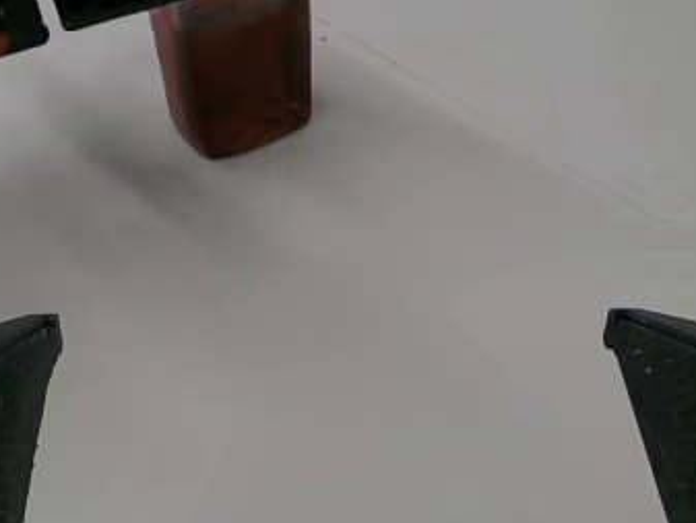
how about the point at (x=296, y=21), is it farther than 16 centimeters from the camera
Yep

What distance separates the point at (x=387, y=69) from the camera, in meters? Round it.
About 0.37 meters

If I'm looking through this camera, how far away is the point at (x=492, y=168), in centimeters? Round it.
About 32 centimeters

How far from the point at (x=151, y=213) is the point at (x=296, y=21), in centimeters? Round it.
About 9 centimeters

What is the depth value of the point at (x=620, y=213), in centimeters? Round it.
About 30 centimeters

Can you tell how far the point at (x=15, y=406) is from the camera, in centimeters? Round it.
About 8 centimeters

